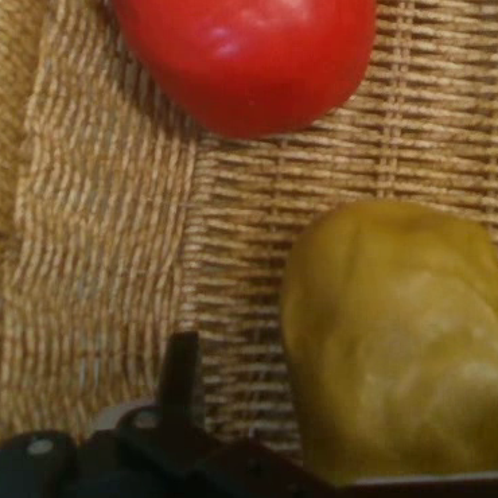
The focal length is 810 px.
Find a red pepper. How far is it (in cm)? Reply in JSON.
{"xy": [241, 3], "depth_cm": 19.5}
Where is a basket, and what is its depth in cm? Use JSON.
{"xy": [67, 240], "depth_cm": 22.4}
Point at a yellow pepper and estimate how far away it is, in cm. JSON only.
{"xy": [405, 341], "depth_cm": 18.4}
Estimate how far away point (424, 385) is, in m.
0.181
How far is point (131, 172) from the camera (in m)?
0.239
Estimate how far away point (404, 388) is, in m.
0.182
